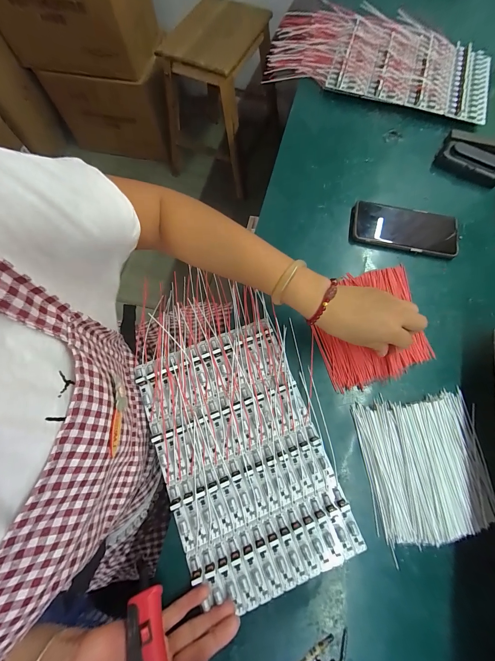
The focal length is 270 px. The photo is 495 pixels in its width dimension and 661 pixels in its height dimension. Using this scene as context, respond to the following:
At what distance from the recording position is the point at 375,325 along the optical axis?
0.299 m

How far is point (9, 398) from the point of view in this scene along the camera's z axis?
16.8cm

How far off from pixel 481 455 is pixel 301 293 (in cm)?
30.7

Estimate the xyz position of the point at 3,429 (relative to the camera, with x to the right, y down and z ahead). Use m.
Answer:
(-0.146, 0.059, 0.163)

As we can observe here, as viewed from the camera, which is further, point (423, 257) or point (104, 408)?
point (423, 257)

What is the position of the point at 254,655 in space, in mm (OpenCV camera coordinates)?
(8, 343, 288)

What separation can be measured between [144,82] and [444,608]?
159.3 centimetres

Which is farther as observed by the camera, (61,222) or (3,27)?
(3,27)

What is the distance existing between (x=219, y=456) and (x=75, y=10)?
4.548 ft

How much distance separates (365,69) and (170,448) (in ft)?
2.385

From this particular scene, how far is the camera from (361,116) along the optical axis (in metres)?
0.509

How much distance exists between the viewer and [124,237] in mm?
267

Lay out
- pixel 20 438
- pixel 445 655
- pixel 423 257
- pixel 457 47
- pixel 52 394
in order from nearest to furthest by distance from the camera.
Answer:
pixel 20 438
pixel 52 394
pixel 445 655
pixel 423 257
pixel 457 47

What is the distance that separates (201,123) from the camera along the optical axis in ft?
4.604

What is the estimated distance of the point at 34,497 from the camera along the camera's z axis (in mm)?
176

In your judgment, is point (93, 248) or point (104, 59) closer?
point (93, 248)

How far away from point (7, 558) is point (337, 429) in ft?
1.053

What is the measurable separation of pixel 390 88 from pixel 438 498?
665 millimetres

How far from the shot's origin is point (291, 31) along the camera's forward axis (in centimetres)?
58.3

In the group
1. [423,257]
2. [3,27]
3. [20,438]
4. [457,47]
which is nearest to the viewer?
[20,438]

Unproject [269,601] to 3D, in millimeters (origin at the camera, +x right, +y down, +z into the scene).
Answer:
(24, 295, 297)

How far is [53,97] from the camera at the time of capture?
1.139 meters

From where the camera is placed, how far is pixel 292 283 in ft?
1.003
